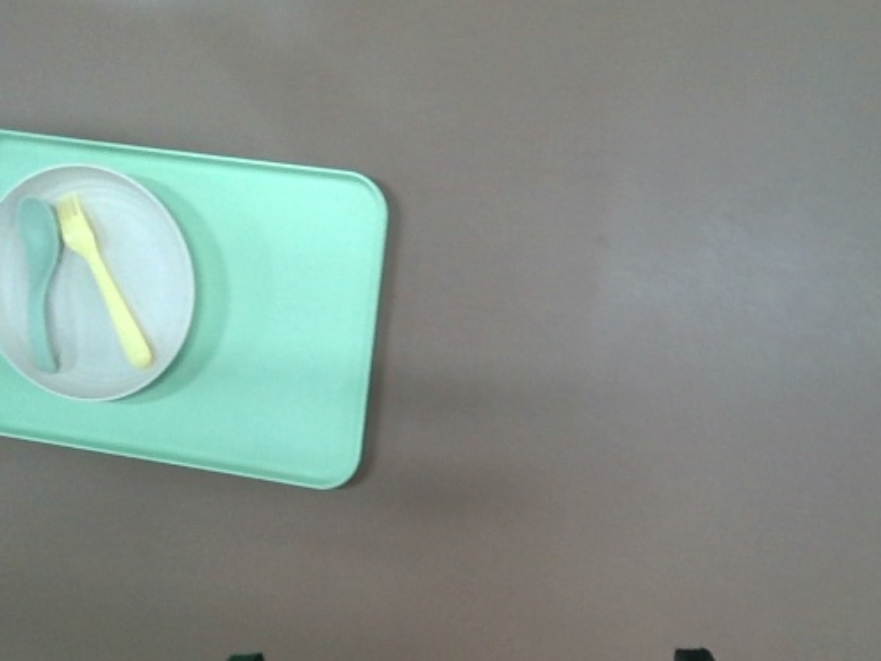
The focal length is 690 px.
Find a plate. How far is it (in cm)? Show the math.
Position in the image: (145, 254)
Opposite edges: (84, 165), (84, 399)
Apparent span = 399 − 165 = 234 px
Actual span ≈ 19.6 cm
Distance from the camera = focal length × actual span / apparent span = 690 × 19.6 / 234 = 57.8 cm
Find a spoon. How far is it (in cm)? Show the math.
Position in the image: (38, 220)
Opposite edges: (36, 200), (52, 372)
Apparent span = √((52 − 36)² + (372 − 200)²) = 173 px
Actual span ≈ 14.5 cm
Distance from the camera = focal length × actual span / apparent span = 690 × 14.5 / 173 = 57.8 cm
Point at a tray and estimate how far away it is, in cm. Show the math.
Position in the image: (265, 390)
Opposite edges: (143, 458), (180, 153)
Apparent span = √((180 − 143)² + (458 − 153)²) = 307 px
Actual span ≈ 26.7 cm
Distance from the camera = focal length × actual span / apparent span = 690 × 26.7 / 307 = 60.0 cm
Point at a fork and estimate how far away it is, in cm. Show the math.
Position in the image: (77, 233)
Opposite edges: (61, 198), (141, 367)
Apparent span = √((141 − 61)² + (367 − 198)²) = 187 px
Actual span ≈ 15.4 cm
Distance from the camera = focal length × actual span / apparent span = 690 × 15.4 / 187 = 56.8 cm
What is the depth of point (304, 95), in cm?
56.3
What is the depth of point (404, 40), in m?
0.548
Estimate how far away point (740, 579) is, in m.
0.569
